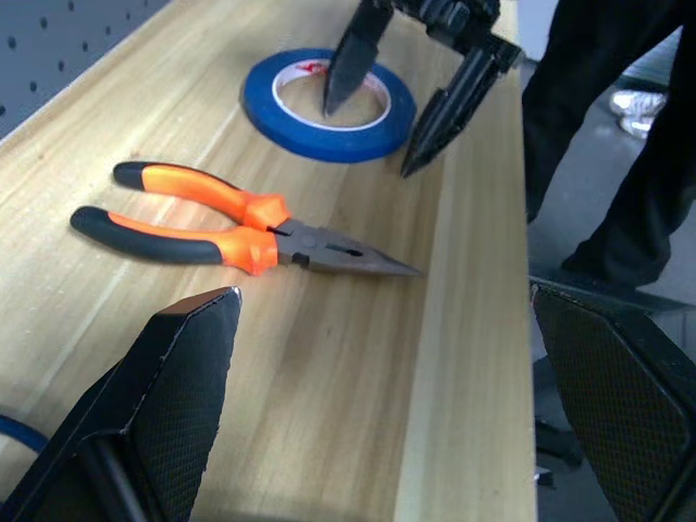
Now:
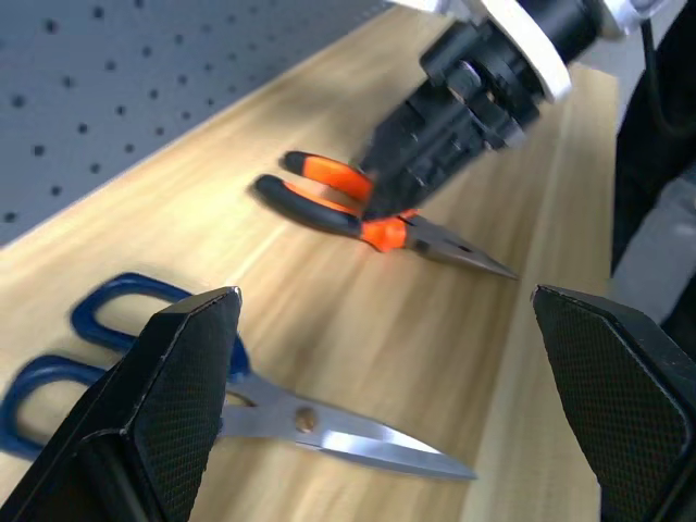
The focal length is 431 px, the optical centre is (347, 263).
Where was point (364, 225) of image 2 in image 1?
[225, 247]
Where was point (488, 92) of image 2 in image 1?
moved
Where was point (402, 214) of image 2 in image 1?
[271, 223]
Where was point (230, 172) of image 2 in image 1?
[44, 205]
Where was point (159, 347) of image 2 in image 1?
on the gripper
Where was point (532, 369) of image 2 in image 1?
[449, 386]
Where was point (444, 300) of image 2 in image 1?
[337, 323]
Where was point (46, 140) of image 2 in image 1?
out of view
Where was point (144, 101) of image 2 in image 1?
out of view
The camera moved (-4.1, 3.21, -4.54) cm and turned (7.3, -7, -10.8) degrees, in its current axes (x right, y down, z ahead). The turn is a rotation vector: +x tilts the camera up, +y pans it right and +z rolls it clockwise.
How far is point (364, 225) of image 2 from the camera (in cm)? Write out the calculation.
In image 1: (225, 247)
Lens distortion: small
Without the rotation = (225, 247) rotated by (-7.3, 7, 10.8) degrees = (280, 284)
Shift in x = 280 - 364 = -84 px
Pixels from centre = 280 - 347 = -67 px
Depth = (focal length * move right - pixels from centre * move ahead) / shift = (431 * (-4.1) - (-67) * (-4.54)) / (-84) = (-1767.1 - 304.18) / (-84) = -2071.28 / (-84) = 24.7 cm
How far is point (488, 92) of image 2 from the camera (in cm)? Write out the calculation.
In image 1: it moved, so can't triangulate
Depth: about 19.7 cm
